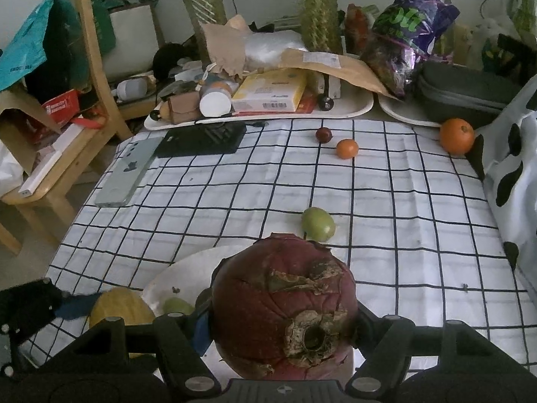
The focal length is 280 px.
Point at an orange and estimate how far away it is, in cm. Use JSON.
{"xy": [456, 134], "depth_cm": 29.9}
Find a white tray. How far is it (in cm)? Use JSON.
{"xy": [355, 101], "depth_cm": 41.7}
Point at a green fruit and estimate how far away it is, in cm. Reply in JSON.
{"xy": [318, 222], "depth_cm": 26.7}
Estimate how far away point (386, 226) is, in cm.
27.7
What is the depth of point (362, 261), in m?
0.259
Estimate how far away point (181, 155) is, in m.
0.407
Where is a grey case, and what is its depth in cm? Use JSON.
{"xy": [118, 188], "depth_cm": 37.5}
